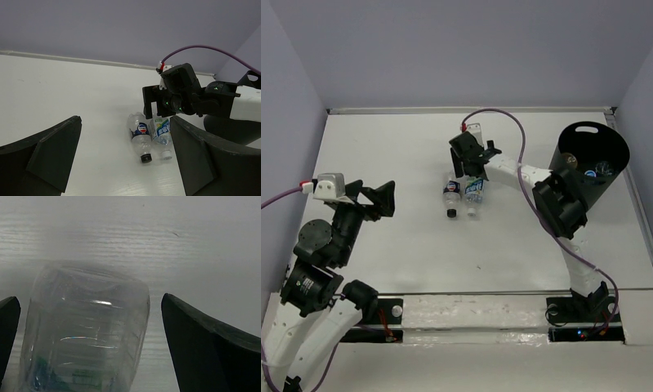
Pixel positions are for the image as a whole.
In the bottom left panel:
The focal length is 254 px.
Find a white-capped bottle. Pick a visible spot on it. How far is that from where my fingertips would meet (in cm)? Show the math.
Where the fingertips would meet: pixel (90, 301), depth ≈ 14.9 cm
White-capped bottle: pixel (84, 337), depth ≈ 17.3 cm
Ahead = object depth − fingertip depth = 17.3 − 14.9 = 2.4 cm
Right of the fingertips ≈ -0.5 cm
Down from the fingertips ≈ 2.8 cm
Distance = √(ahead² + right² + down²) = √(2.4² + (-0.5)² + 2.8²) = 3.7 cm
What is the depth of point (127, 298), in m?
0.183
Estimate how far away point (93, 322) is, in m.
0.174
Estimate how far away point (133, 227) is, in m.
0.182
